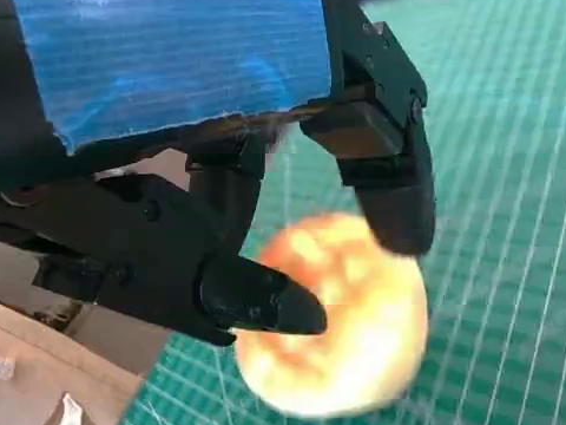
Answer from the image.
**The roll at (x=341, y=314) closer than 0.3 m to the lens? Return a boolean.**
true

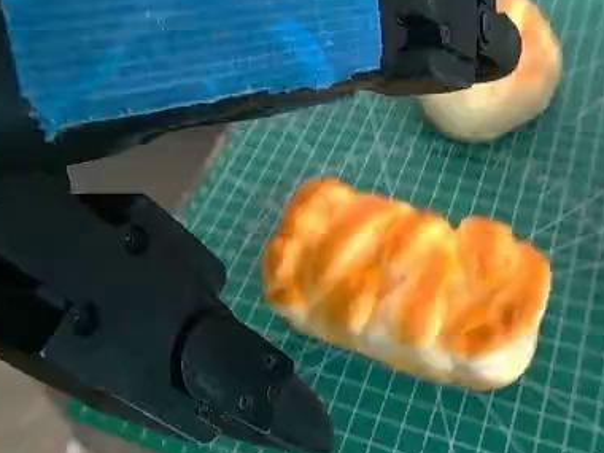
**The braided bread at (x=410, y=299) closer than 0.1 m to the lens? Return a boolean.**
false

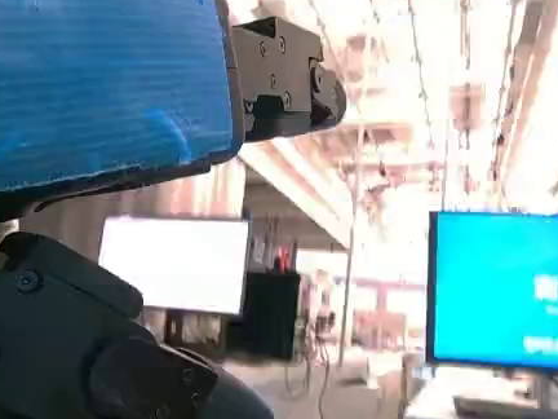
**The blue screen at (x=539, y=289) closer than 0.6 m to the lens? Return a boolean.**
false

